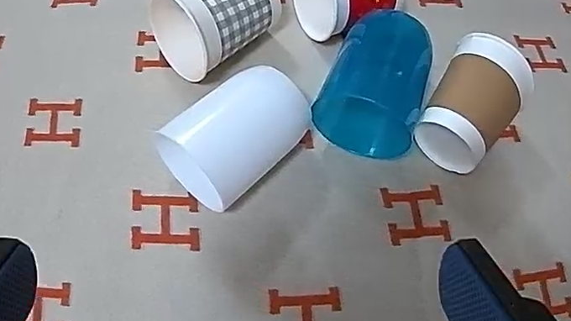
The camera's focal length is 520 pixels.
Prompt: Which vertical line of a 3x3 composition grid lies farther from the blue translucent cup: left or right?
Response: Left

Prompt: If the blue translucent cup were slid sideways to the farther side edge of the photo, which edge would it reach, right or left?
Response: Left

